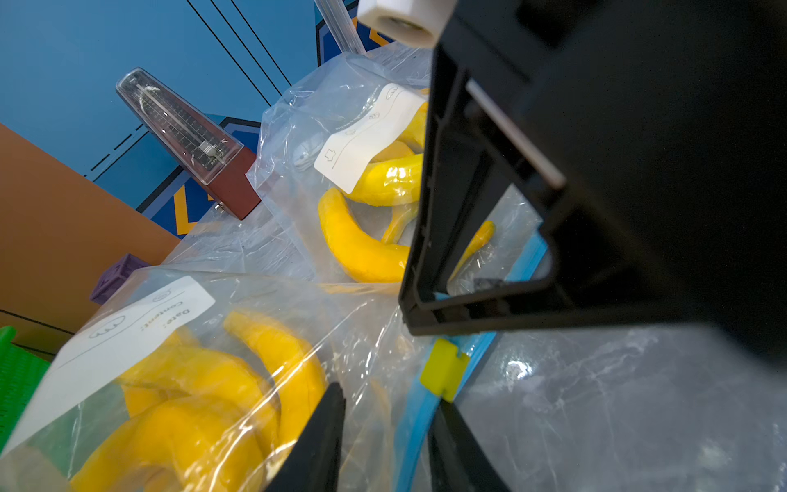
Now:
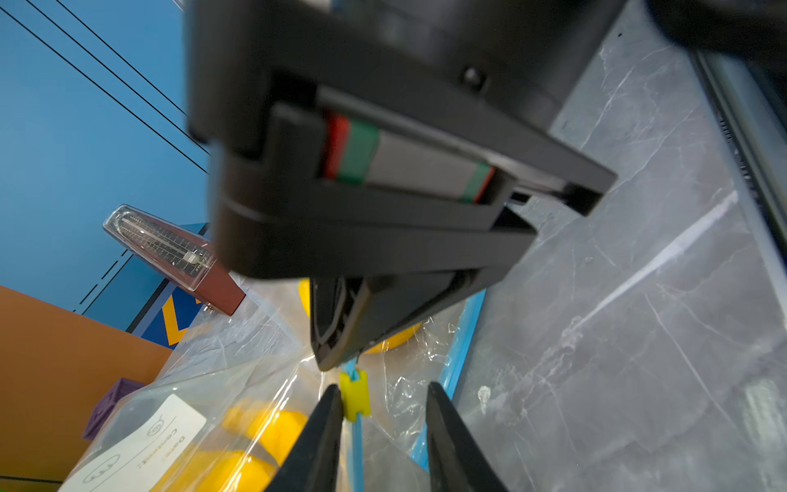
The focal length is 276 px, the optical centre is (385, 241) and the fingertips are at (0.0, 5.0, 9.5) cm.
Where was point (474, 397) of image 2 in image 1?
[500, 370]
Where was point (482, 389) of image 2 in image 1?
[513, 364]
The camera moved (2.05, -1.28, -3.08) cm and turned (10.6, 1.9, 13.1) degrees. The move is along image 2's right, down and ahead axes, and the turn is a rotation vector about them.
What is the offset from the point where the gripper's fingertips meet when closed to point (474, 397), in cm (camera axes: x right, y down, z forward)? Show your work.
Same point in image 1: (500, 370)
Lens distortion: small
Without the rotation = (500, 370) rotated by (-10.6, -1.9, -13.1) degrees = (535, 403)
Parallax in x = 535 - 474 = 61 px
Pixels from centre = 535 - 385 = 150 px
Depth = (focal length * move right - pixels from centre * move ahead) / parallax = (276 * 2.05 - 150 * (-3.08)) / 61 = (565.8 - (-462)) / 61 = 1027.8 / 61 = 16.8 cm
Right of the camera ~ 5.4 cm
Down from the camera ~ 8.9 cm
Offset = (right, down, depth) - fingertips = (5.4, 8.9, 16.8) - (0.0, 5.0, 9.5) = (5.4, 3.9, 7.3) cm
Between the fingers? no
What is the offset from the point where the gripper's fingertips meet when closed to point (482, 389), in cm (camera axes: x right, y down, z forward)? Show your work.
Same point in image 1: (513, 364)
Lens distortion: small
Without the rotation = (513, 364) rotated by (-10.6, -1.9, -13.1) degrees = (546, 393)
Parallax in x = 546 - 482 = 64 px
Pixels from centre = 546 - 385 = 161 px
Depth = (focal length * move right - pixels from centre * move ahead) / parallax = (276 * 2.05 - 161 * (-3.08)) / 64 = (565.8 - (-495.88)) / 64 = 1061.68 / 64 = 16.6 cm
Right of the camera ~ 5.8 cm
Down from the camera ~ 8.4 cm
Offset = (right, down, depth) - fingertips = (5.8, 8.4, 16.6) - (0.0, 5.0, 9.5) = (5.8, 3.4, 7.1) cm
Between the fingers? no
